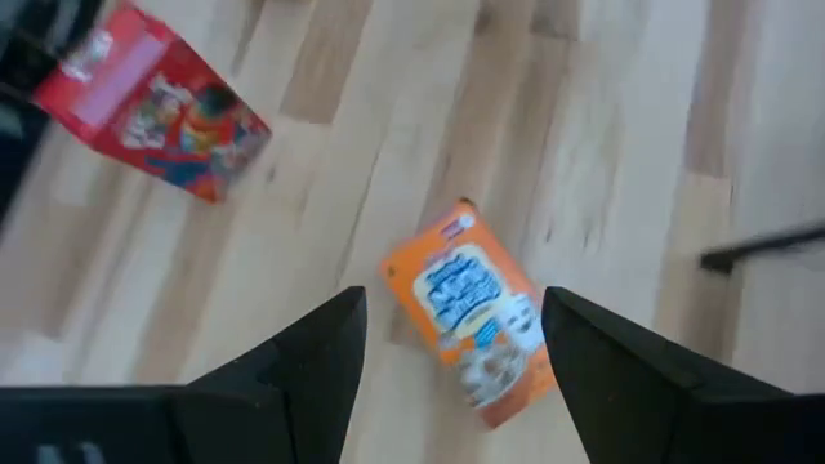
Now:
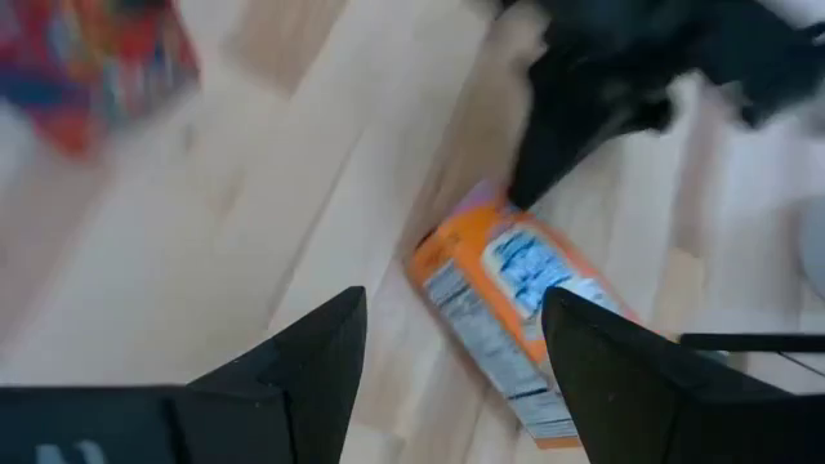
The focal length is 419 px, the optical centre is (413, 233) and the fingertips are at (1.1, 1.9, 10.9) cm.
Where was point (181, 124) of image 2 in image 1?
[266, 164]
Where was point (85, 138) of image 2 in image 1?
[215, 193]
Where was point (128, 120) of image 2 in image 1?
[236, 171]
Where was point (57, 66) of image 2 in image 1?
[190, 158]
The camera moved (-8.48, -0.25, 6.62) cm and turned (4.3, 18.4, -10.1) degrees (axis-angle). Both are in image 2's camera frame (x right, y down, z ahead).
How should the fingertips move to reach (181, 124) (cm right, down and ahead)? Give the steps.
In image 1: (266, 164)
Lens distortion: small
Without the rotation = (266, 164) rotated by (-4.3, -18.4, 10.1) degrees = (109, 144)
Shift in x = 109 - 181 = -72 px
Pixels from centre = 109 - 413 = -304 px
Depth = (focal length * move right - pixels from centre * move ahead) / shift = (419 * (-8.48) - (-304) * 6.62) / (-72) = (-3553.12 - (-2012.48)) / (-72) = -1540.64 / (-72) = 21.4 cm
Right of the camera ~ -12.0 cm
Down from the camera ~ -5.6 cm
Offset = (right, down, depth) - fingertips = (-12.0, -5.6, 21.4) - (1.1, 1.9, 10.9) = (-13.1, -7.5, 10.5) cm
Would closing now pinch that exact spot? no
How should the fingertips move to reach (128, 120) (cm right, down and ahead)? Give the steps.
In image 1: (236, 171)
Lens distortion: small
Without the rotation = (236, 171) rotated by (-4.3, -18.4, 10.1) degrees = (65, 143)
Shift in x = 65 - 128 = -63 px
Pixels from centre = 65 - 413 = -348 px
Depth = (focal length * move right - pixels from centre * move ahead) / shift = (419 * (-8.48) - (-348) * 6.62) / (-63) = (-3553.12 - (-2303.76)) / (-63) = -1249.36 / (-63) = 19.8 cm
Right of the camera ~ -13.7 cm
Down from the camera ~ -5.4 cm
Offset = (right, down, depth) - fingertips = (-13.7, -5.4, 19.8) - (1.1, 1.9, 10.9) = (-14.8, -7.3, 8.9) cm
Would closing now pinch that exact spot? no
